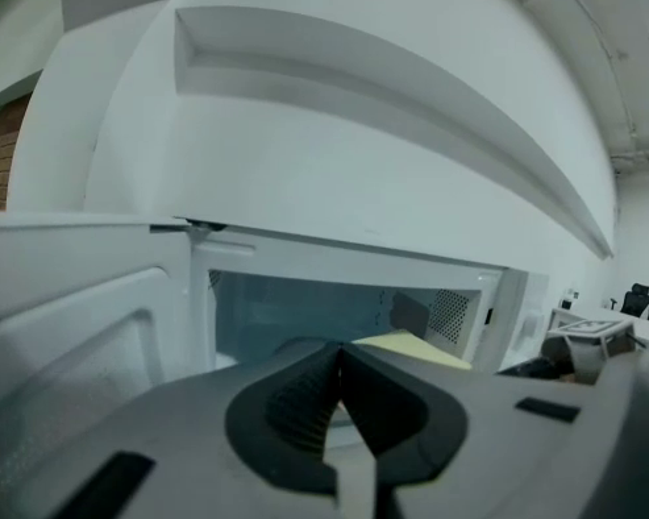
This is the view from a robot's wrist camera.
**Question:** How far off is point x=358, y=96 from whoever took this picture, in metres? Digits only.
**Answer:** 0.453

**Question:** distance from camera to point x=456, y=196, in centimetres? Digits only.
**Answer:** 55.5

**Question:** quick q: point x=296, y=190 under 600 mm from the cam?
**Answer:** yes

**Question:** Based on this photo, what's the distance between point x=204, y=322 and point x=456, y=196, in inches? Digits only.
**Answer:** 28.2

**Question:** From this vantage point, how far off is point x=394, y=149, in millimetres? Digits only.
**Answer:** 495

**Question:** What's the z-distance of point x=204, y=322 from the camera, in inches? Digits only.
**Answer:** 5.5

